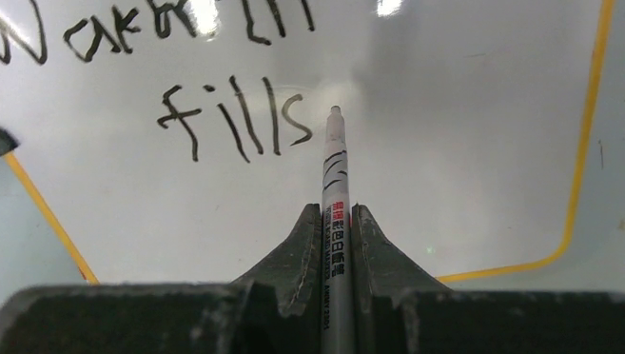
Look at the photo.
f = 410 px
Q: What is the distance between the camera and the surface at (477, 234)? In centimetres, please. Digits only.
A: 27.8
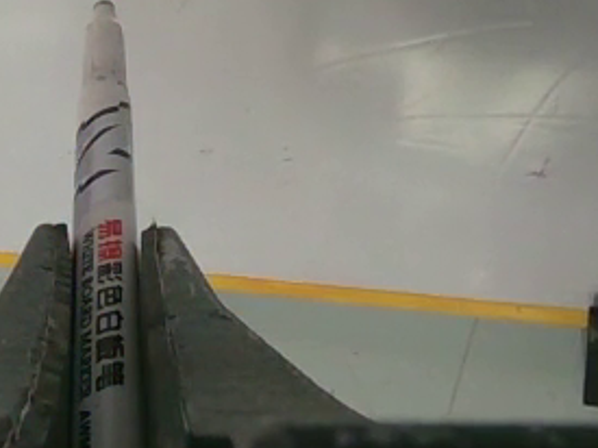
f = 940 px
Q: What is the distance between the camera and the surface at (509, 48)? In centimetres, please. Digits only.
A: 26.4
